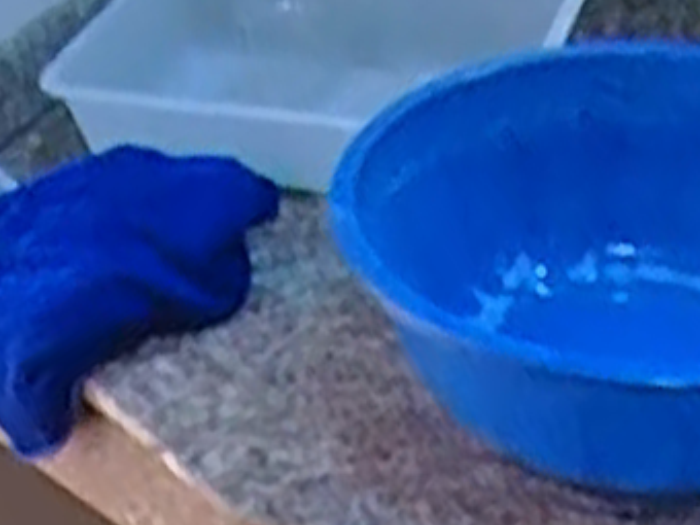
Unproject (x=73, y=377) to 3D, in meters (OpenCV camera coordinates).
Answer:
(-0.158, 0.066, 0.900)

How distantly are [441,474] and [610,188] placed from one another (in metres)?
0.23

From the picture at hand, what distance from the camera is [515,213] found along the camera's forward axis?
93.2cm

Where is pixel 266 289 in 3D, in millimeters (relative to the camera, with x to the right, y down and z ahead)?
(-50, 16, 945)

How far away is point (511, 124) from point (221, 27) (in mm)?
280

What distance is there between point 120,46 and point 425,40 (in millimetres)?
219

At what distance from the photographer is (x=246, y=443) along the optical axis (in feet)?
2.69

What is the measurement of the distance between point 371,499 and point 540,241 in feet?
0.73

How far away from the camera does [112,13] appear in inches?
43.79

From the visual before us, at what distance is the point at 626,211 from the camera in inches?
37.34

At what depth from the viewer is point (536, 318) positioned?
897 mm

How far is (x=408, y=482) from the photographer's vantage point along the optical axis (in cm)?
79.8

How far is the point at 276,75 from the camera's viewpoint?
1.11m

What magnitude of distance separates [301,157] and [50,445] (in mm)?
318

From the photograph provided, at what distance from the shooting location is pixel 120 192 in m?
0.93

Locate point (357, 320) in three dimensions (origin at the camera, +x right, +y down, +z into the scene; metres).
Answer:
(0.004, 0.032, 0.897)

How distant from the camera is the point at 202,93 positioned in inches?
42.84
